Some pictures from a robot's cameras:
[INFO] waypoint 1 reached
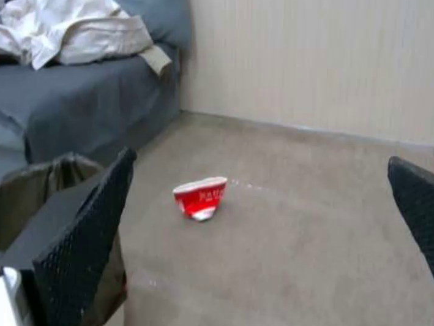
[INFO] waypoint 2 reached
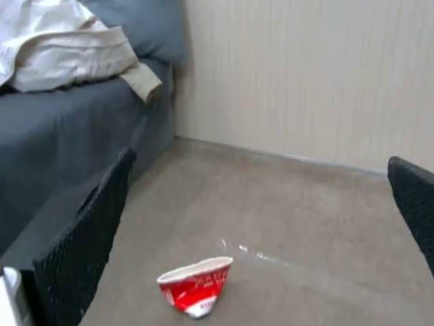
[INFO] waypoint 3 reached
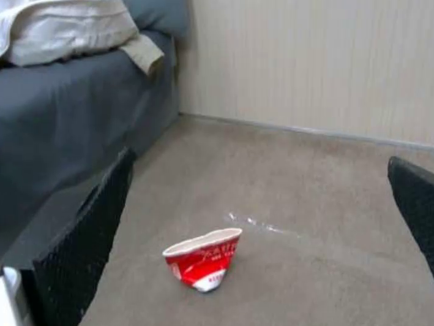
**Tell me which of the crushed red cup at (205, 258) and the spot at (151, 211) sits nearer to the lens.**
The crushed red cup at (205, 258).

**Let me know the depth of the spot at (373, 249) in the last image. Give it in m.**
0.63 metres.

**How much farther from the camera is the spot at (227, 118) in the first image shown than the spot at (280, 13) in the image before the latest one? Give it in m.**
0.48 metres.

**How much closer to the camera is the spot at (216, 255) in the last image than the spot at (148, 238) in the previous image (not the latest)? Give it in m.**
0.22 metres.

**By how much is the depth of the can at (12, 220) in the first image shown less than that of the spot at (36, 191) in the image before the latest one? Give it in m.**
0.11 metres.

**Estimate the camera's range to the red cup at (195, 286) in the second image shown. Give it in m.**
0.65 metres.

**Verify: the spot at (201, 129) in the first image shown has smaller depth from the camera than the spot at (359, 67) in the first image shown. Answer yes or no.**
No.

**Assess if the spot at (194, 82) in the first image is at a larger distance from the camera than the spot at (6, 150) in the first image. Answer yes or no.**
Yes.

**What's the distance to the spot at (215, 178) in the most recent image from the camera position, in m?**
0.90 metres.

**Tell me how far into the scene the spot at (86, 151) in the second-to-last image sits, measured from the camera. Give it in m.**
0.81 metres.

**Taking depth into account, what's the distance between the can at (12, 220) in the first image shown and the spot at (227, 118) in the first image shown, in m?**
0.99 metres.

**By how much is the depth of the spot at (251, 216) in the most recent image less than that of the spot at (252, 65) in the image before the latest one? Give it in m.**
0.29 metres.

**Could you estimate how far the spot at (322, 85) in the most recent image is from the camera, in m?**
0.97 metres.

